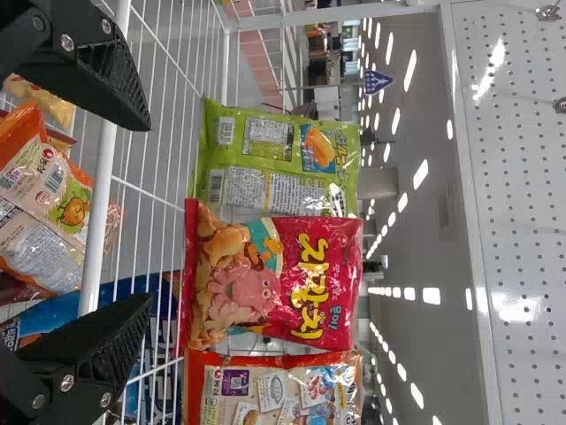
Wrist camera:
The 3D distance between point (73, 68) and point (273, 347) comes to 37.3 centimetres.
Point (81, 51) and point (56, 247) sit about 37.6 centimetres from each other.
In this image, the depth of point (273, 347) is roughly 41.5 centimetres.
